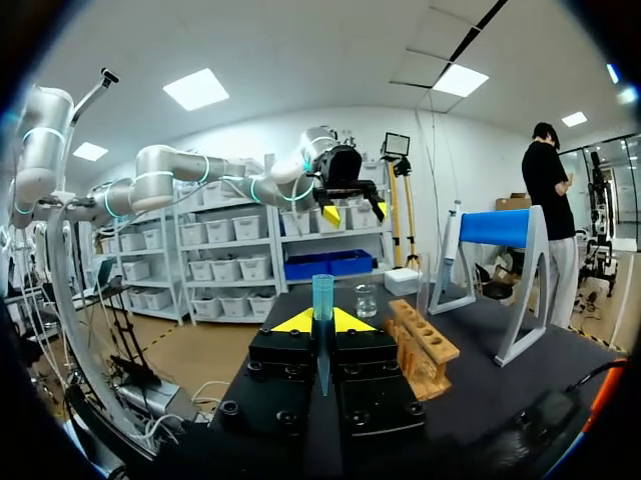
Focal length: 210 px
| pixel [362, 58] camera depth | 153.4 cm |
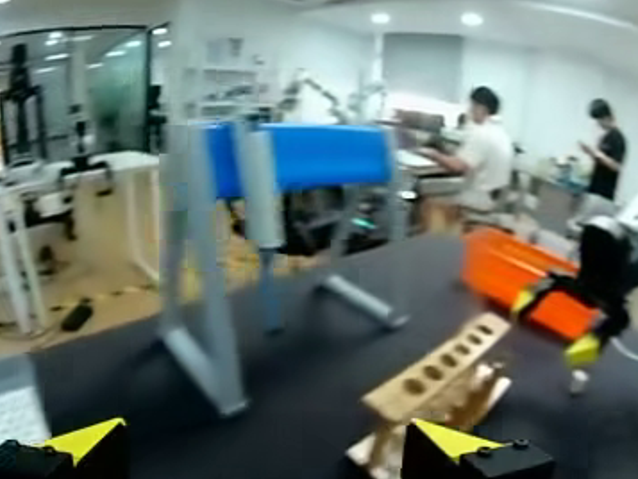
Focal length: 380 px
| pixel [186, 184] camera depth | 29.9 cm |
